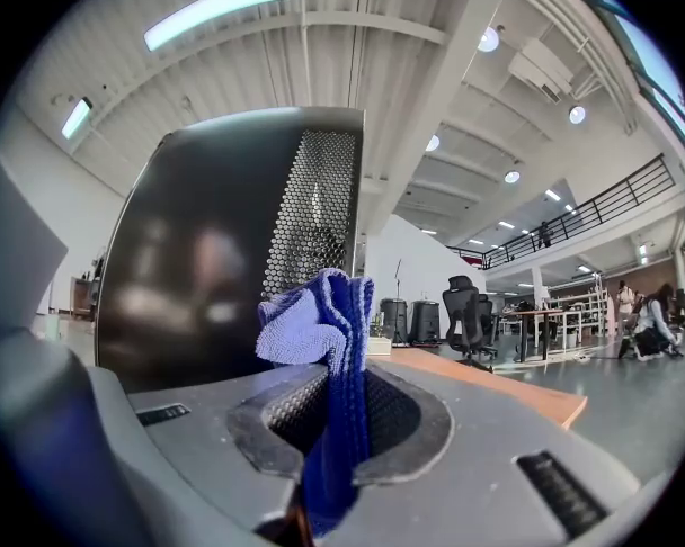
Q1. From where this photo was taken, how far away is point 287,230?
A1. Point 287,230 sits about 127 mm away.

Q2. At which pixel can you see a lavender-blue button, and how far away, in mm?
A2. No lavender-blue button in view, so I can't say.

